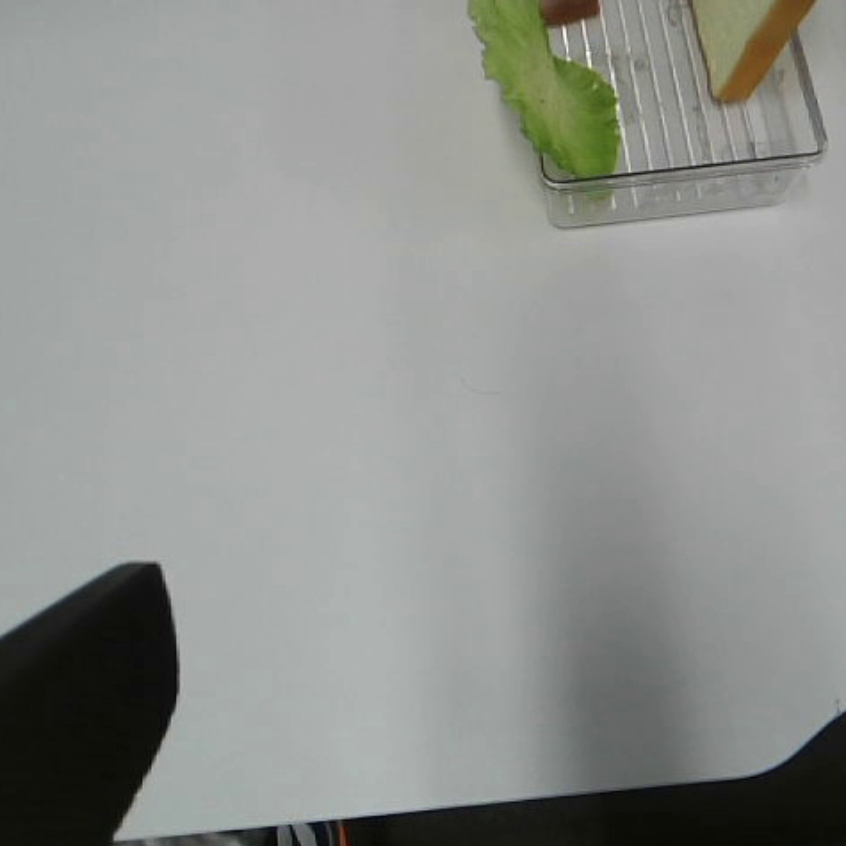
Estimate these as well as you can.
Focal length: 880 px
Distance from the claw tips to the bread slice near (745, 34) is estimated at 37 centimeters.
